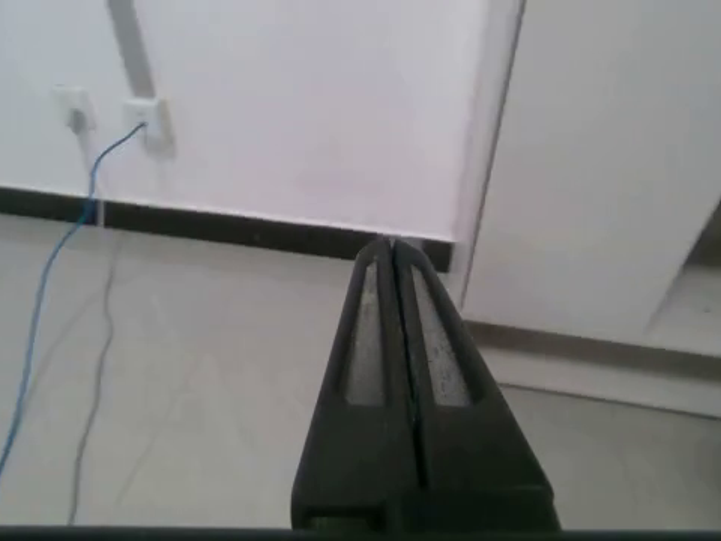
* **depth order point <98, 331> vs point <499, 59> - farther:** Point <98, 331>
* **viewer distance to point <271, 178>:** 799 mm
* **point <132, 495> z distance from camera:** 575 mm
* **direct distance point <132, 495>–point <98, 331>:** 280 mm
* **d(point <439, 48>, point <190, 418>):** 588 mm
* **estimated depth of point <190, 418>:** 645 mm
* **camera depth of point <439, 48>:** 643 mm
